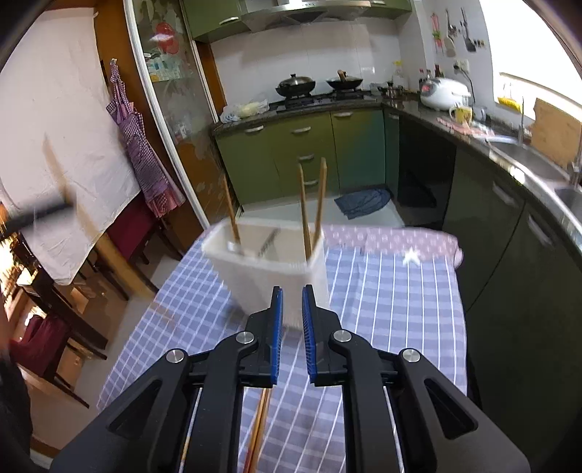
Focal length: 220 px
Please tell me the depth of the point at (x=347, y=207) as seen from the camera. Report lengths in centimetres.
172.9 centimetres

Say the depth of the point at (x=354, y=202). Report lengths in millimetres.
1763 millimetres

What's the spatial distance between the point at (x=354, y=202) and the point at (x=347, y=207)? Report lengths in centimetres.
9.6 centimetres

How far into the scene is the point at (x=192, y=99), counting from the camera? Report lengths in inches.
48.9 inches

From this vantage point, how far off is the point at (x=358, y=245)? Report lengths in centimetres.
42.8 centimetres

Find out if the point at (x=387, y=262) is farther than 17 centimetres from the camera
yep

